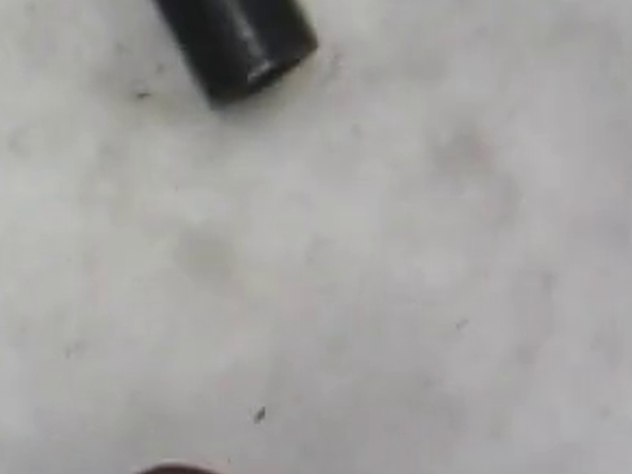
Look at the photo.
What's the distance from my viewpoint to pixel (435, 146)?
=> Somewhere near 165 millimeters.
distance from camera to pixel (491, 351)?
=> Maybe 168 millimeters.
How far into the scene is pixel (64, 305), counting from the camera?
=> It's roughly 149 millimeters from the lens.
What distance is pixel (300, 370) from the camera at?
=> Estimated at 159 millimeters.
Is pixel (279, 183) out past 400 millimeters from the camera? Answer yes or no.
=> no
